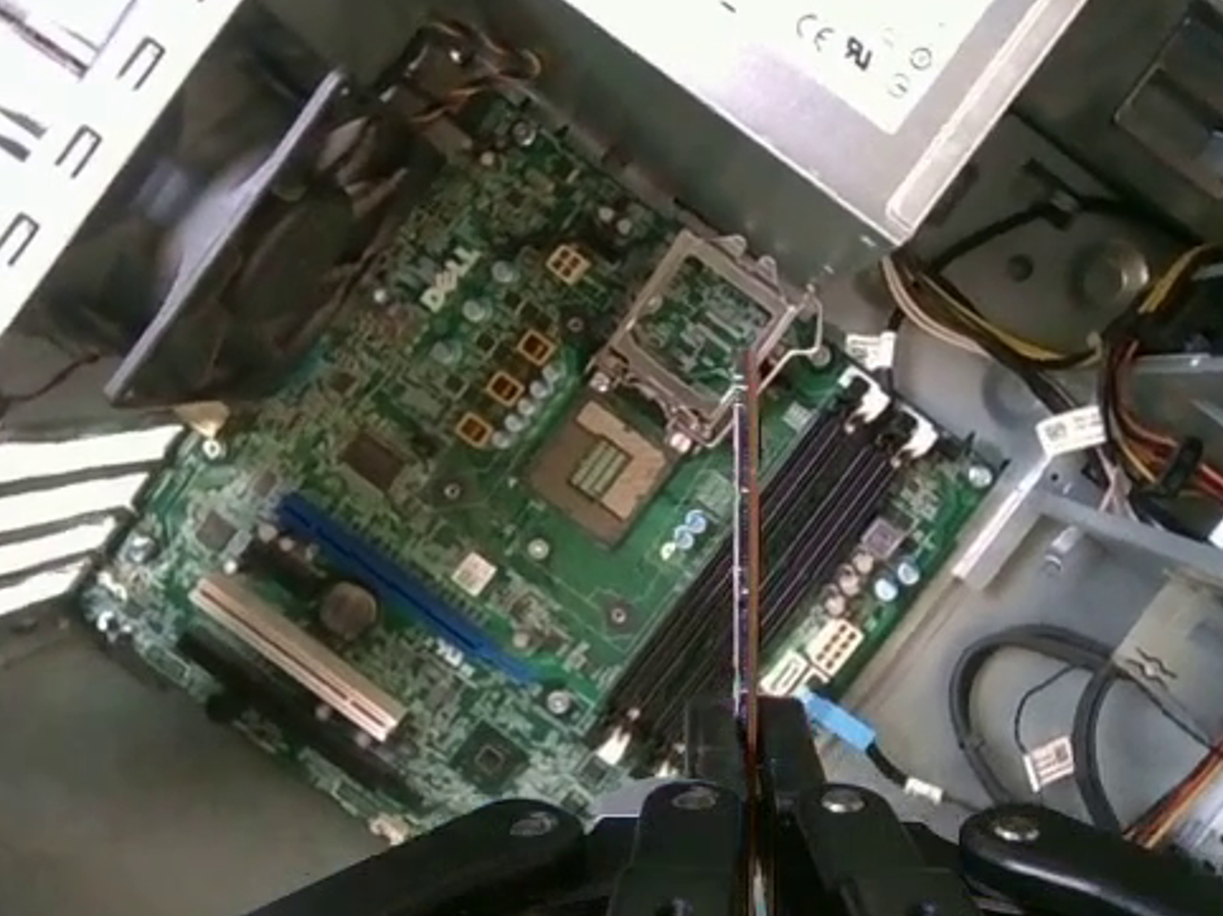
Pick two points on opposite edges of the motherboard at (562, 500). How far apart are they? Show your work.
True span ≈ 24.7 cm
Endpoints: (337, 797), (749, 256)
Apparent span = √((749 - 337)² + (797 - 256)²) = 680 px
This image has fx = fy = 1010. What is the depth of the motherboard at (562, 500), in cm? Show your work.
Depth = focal length · true span / apparent span = 1010 · 24.7 / 680 = 36.7 cm
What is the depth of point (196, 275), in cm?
21.8
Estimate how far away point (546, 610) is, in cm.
36.5
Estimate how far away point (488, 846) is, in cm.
10.2
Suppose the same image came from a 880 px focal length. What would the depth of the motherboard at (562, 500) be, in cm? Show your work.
Depth = focal length · true span / apparent span = 880 · 24.7 / 680 = 32.0 cm
